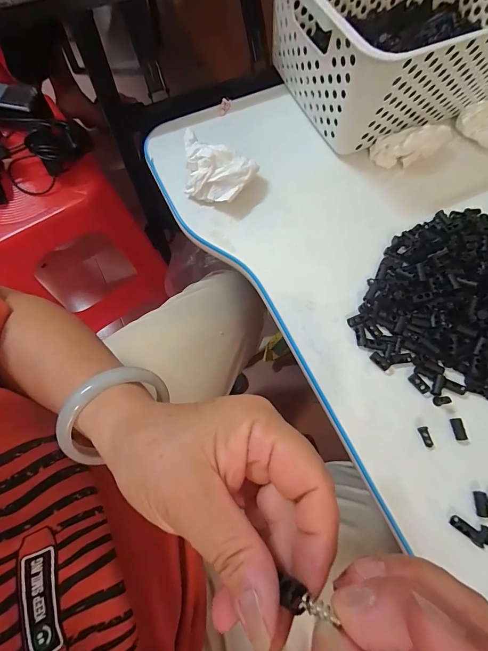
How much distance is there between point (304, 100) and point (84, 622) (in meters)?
0.502

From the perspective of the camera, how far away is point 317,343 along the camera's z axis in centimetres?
29.8

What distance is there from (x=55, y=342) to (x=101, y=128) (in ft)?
4.194

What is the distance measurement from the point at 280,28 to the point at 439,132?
209 mm

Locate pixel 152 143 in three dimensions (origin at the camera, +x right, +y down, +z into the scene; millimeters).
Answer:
(-107, -213, 371)

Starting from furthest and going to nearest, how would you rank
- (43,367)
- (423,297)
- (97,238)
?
1. (97,238)
2. (423,297)
3. (43,367)

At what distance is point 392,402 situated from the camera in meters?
0.283

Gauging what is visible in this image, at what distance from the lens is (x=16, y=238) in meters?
0.538

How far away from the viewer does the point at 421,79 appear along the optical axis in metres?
0.295

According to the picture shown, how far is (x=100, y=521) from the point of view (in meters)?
0.231

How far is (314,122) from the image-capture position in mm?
365

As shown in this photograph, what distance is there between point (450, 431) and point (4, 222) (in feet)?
2.280

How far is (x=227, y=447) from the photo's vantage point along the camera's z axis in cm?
13.6

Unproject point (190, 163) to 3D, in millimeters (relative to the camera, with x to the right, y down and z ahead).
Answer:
(-55, -167, 329)

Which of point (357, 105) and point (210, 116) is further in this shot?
point (210, 116)

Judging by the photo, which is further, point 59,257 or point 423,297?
point 59,257

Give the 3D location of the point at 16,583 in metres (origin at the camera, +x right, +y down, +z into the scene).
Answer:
(-0.132, 0.150, 0.185)

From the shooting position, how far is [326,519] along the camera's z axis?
0.121 meters

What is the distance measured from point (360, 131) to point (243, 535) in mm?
372

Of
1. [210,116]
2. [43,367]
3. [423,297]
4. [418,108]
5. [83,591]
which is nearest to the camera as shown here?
[83,591]

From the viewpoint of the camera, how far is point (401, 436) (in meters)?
0.273

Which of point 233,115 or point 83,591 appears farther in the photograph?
point 233,115

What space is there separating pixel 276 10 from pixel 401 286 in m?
0.328
